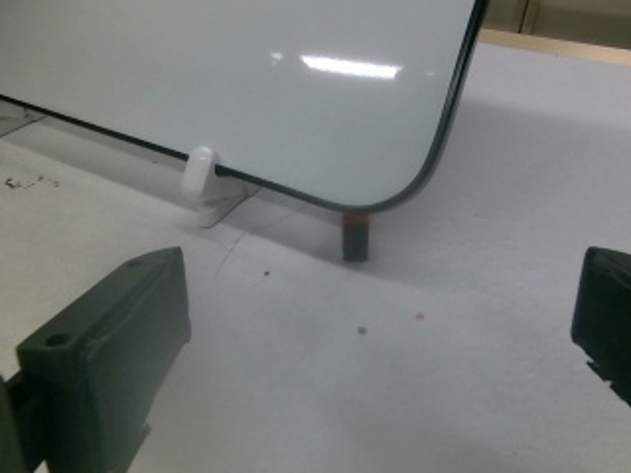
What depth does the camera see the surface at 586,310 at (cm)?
8.7
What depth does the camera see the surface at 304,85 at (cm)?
16.2
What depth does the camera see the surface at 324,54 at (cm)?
15.8
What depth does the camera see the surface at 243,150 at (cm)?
17.3
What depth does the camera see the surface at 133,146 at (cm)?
24.8
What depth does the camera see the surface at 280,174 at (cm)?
16.6
